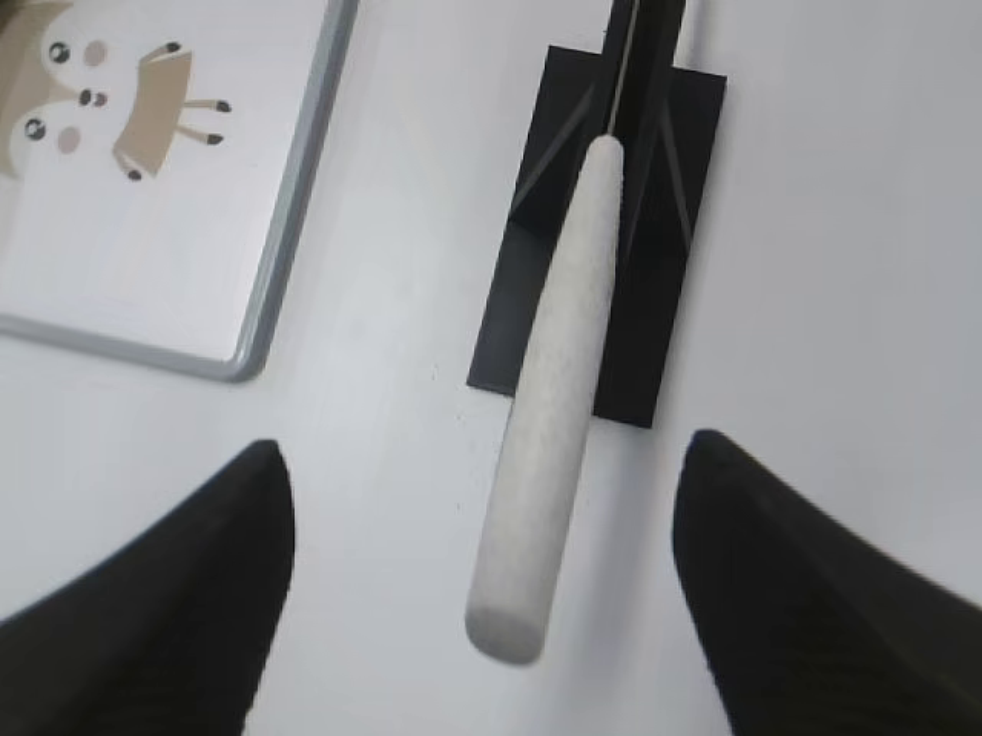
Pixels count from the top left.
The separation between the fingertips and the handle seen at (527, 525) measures 4.7 centimetres.
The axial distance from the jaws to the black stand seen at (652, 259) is 19.6 centimetres.
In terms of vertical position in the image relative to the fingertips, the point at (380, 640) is further down.
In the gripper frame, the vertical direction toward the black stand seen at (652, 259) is down.
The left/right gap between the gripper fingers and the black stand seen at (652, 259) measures 7.2 centimetres to the right.
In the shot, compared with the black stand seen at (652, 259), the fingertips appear lower.
